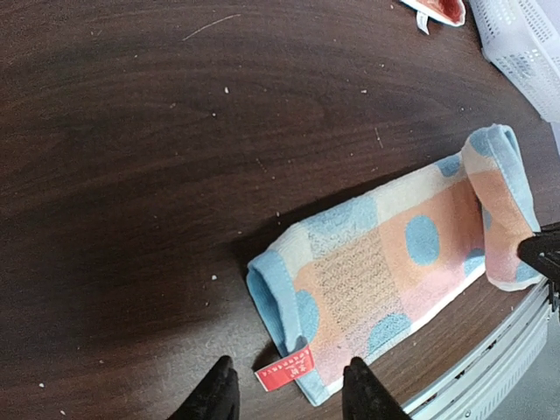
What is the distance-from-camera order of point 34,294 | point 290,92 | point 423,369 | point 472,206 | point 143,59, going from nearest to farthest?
point 34,294 < point 143,59 < point 290,92 < point 423,369 < point 472,206

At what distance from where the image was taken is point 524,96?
1.356 ft

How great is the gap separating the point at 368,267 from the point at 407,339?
8.4 centimetres

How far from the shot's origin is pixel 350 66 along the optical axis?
0.24 meters

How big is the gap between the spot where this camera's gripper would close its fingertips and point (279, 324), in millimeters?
85

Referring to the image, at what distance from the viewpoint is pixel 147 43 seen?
17.0 centimetres

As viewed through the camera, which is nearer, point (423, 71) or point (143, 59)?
point (143, 59)

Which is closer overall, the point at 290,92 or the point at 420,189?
the point at 290,92

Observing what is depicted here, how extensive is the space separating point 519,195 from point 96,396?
0.30 m

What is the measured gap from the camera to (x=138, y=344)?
0.15m

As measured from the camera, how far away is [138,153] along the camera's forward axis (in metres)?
0.16

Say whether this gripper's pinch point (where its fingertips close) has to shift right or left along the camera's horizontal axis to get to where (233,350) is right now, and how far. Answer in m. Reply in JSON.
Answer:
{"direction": "left", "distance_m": 0.036}

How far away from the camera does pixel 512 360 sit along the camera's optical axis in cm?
29.9

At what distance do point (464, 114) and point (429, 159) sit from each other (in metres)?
0.11

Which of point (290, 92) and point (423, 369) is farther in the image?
point (423, 369)

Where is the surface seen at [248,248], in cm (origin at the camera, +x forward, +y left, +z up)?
(18.5, 2.5, -1.9)

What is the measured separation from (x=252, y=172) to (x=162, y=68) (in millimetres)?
99

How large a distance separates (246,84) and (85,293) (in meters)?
0.18

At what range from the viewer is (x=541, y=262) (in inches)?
5.86

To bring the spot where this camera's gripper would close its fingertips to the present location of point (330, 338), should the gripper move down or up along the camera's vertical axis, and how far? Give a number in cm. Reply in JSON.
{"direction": "down", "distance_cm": 3.0}

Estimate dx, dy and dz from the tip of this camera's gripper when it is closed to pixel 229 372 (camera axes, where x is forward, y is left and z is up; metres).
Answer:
(-0.004, 0.020, 0.001)

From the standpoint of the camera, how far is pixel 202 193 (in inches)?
6.99

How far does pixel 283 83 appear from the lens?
0.21m

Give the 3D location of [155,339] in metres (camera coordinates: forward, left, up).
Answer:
(0.156, 0.080, -0.073)

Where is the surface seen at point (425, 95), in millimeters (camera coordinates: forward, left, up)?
(272, -148, 131)

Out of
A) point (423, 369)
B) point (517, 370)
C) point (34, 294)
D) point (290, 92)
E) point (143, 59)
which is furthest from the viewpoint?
point (517, 370)

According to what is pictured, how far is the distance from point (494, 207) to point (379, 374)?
0.521 feet
